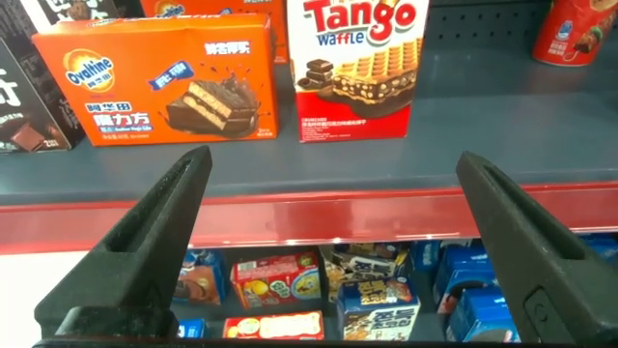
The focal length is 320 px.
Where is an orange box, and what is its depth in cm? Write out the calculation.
Pixel: (166, 78)
Edge pixels: (59, 84), (273, 75)
Size in the image = √((273 − 59)² + (84 − 75)²) = 214 px
Actual size ≈ 17.6 cm
Distance = focal length × actual size / size in the image = 320 × 17.6 / 214 = 26.3 cm
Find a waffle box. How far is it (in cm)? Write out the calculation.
Pixel: (354, 37)
Edge pixels: (292, 71), (417, 71)
Size in the image = 417 − 292 = 125 px
Actual size ≈ 9.7 cm
Distance = focal length × actual size / size in the image = 320 × 9.7 / 125 = 24.8 cm
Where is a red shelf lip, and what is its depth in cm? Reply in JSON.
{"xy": [324, 217], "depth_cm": 24.3}
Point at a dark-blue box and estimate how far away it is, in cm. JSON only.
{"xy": [481, 323], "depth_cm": 44.5}
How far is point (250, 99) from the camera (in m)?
0.261
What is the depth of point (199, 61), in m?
0.242
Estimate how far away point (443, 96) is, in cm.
34.5
